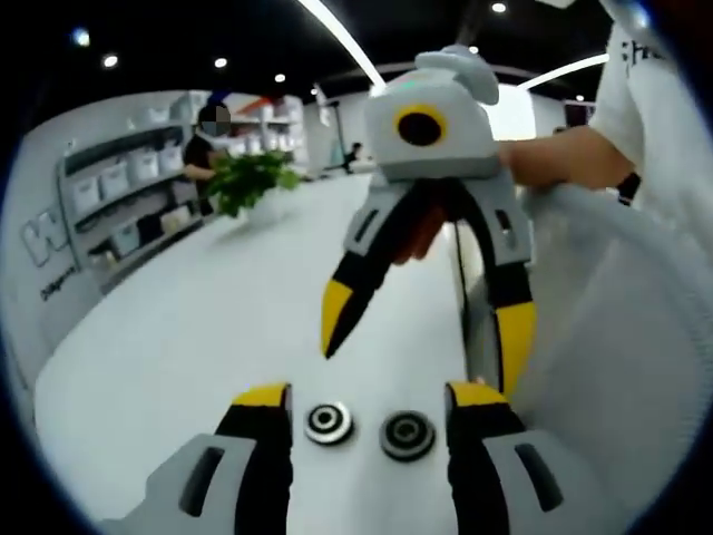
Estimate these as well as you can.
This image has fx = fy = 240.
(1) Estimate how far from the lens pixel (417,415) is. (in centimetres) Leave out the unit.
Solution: 16.1
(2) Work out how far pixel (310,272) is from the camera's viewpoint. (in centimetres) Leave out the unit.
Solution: 43.6
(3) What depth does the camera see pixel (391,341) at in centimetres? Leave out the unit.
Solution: 26.3
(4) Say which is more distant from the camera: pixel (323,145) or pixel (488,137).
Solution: pixel (323,145)
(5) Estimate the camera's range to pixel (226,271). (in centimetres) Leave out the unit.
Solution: 49.9
